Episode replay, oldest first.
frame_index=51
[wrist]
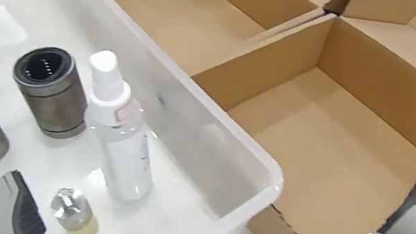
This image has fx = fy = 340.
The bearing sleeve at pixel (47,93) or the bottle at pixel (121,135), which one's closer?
bottle
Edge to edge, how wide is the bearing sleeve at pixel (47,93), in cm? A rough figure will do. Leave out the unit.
5
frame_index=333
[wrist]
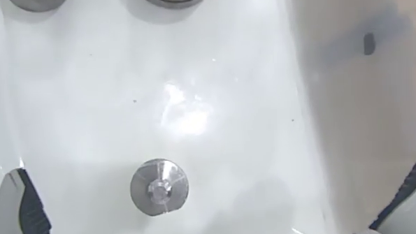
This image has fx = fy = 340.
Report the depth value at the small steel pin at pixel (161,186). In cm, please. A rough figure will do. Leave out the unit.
14
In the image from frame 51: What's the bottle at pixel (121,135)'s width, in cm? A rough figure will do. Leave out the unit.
3
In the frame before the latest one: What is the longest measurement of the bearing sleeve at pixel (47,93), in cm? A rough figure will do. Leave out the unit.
8
